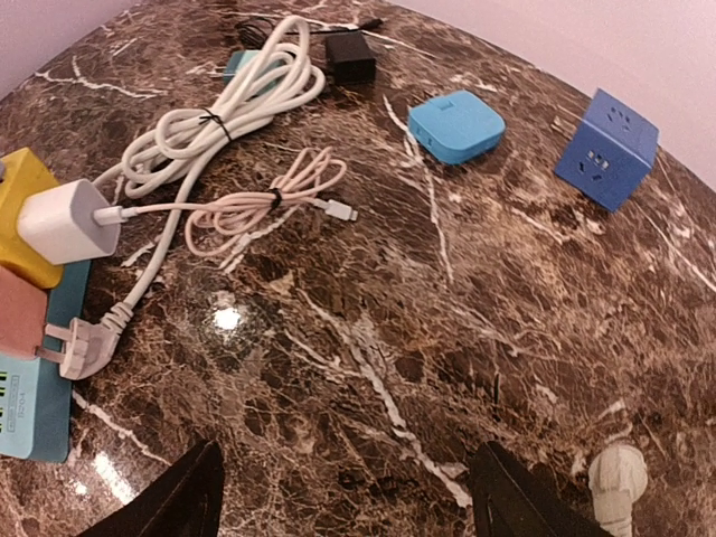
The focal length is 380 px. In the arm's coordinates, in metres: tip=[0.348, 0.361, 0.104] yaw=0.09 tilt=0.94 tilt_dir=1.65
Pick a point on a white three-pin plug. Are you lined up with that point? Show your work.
White three-pin plug: at (84, 342)
Going straight down, the gripper lands at: (346, 461)
Error right in the image ≈ -0.142 m
Error up in the image ≈ 0.049 m
Image right, in the arm's axes = (cos(yaw), sin(yaw)) = (cos(0.09), sin(0.09)) = (0.996, 0.090)
Image up, in the arm's axes = (-sin(yaw), cos(yaw)) = (-0.090, 0.996)
Move = error right * image right + error up * image up = -0.142 * (0.996, 0.090) + 0.049 * (-0.090, 0.996) = (-0.146, 0.036) m
New position = tip + move = (0.348, 0.361) + (-0.146, 0.036) = (0.202, 0.397) m
Distance to move = sqrt((-0.146)^2 + 0.036^2) = 0.150 m
Lined up (within 0.02 m)? 0.150 >= 0.02, so no
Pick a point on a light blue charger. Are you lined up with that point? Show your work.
Light blue charger: at (457, 126)
Going straight down, the gripper lands at: (346, 461)
Error right in the image ≈ 0.081 m
Error up in the image ≈ 0.214 m
Image right, in the arm's axes = (cos(yaw), sin(yaw)) = (cos(0.09), sin(0.09)) = (0.996, 0.090)
Image up, in the arm's axes = (-sin(yaw), cos(yaw)) = (-0.090, 0.996)
Move = error right * image right + error up * image up = 0.081 * (0.996, 0.090) + 0.214 * (-0.090, 0.996) = (0.061, 0.220) m
New position = tip + move = (0.348, 0.361) + (0.061, 0.220) = (0.409, 0.581) m
Distance to move = sqrt(0.061^2 + 0.220^2) = 0.228 m
Lined up (within 0.02 m)? 0.228 >= 0.02, so no
